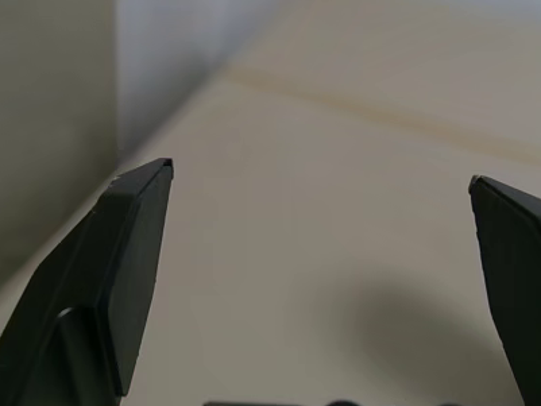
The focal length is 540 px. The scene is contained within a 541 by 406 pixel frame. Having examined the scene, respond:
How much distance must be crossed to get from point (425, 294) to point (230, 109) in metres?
0.237

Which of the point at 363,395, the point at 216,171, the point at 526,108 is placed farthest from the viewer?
the point at 526,108

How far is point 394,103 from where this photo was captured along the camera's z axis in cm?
50.5

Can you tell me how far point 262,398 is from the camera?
267 mm

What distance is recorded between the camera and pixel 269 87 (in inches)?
20.07

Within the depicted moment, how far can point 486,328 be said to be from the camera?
1.012ft

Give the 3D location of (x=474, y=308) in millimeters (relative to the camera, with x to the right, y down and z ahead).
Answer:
(121, 62, 319)

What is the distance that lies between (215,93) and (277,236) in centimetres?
19.2

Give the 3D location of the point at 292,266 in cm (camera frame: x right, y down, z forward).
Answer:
(1.3, 3.8, 33.3)

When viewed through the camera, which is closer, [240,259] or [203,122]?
[240,259]

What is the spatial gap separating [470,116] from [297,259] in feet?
0.872

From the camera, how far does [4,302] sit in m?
0.327

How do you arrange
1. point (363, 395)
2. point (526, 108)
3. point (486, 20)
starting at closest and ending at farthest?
point (363, 395) → point (526, 108) → point (486, 20)

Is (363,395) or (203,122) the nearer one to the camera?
(363,395)

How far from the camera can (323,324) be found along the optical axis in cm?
30.1

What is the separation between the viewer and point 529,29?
0.713m

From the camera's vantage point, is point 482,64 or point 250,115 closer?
point 250,115

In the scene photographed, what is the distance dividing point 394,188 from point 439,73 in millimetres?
227

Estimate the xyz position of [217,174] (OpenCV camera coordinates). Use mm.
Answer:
(-39, -22, 394)

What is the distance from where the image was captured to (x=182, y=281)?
0.316m

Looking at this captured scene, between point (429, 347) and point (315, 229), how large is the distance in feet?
0.346

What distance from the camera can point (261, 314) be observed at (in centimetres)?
30.3

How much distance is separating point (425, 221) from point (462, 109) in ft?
0.604
